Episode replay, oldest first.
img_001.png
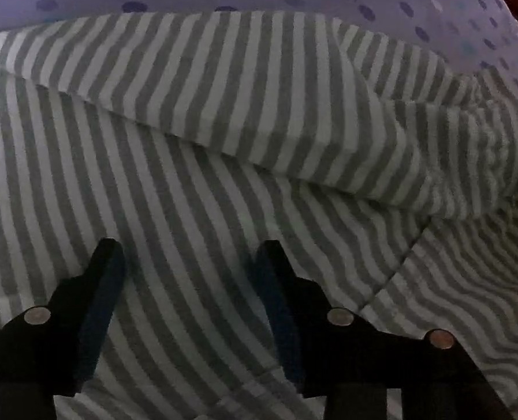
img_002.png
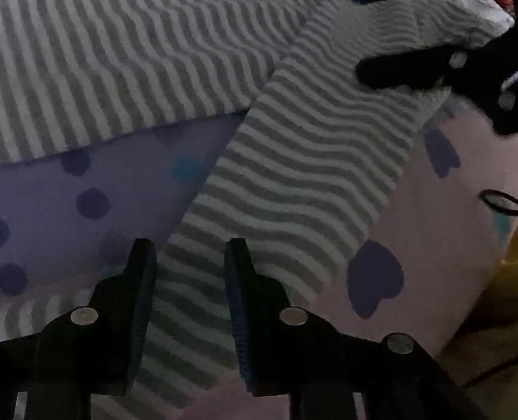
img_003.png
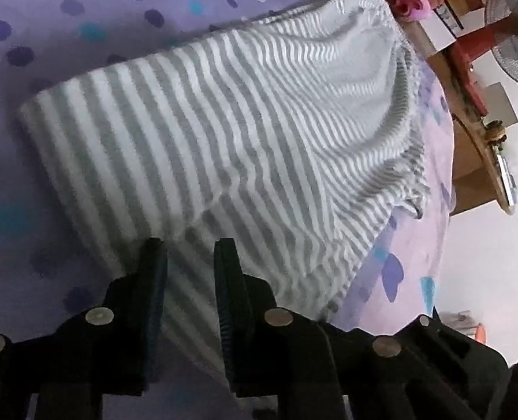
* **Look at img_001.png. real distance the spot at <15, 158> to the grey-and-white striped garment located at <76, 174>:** 2.8 cm
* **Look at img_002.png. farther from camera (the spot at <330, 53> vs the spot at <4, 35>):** the spot at <330, 53>
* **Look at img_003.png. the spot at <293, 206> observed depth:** 17.4 cm
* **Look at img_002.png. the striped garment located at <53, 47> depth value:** 12.5 cm
